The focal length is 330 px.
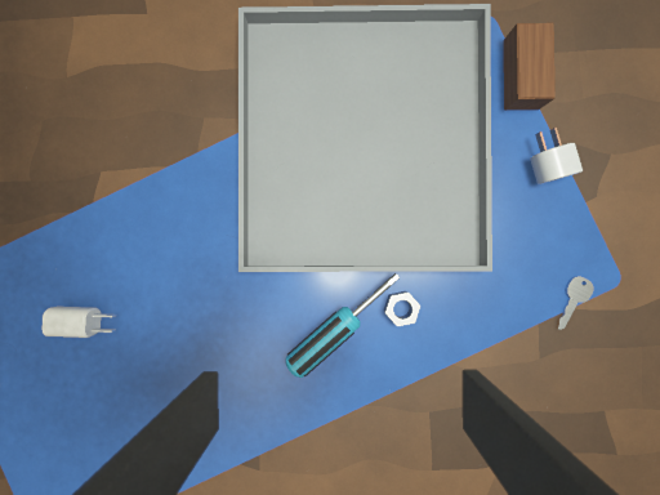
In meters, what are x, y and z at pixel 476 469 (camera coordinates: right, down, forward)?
(0.127, 0.193, 0.289)

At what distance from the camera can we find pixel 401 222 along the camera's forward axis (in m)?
0.289

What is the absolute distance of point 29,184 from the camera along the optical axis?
0.979ft

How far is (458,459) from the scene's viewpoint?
29.0 centimetres

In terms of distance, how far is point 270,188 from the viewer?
291 millimetres

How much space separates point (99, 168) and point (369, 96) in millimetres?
248

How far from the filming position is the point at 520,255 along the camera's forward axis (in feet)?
0.952

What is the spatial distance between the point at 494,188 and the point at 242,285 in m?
0.236

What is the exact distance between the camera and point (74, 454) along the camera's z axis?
0.294 m

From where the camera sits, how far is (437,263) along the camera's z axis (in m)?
0.288

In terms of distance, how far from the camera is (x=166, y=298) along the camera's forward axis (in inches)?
11.59

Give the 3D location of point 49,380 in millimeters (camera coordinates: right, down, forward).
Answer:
(-249, 118, 295)

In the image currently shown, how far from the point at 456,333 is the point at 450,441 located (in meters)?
0.095

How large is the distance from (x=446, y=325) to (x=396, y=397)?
0.253 feet
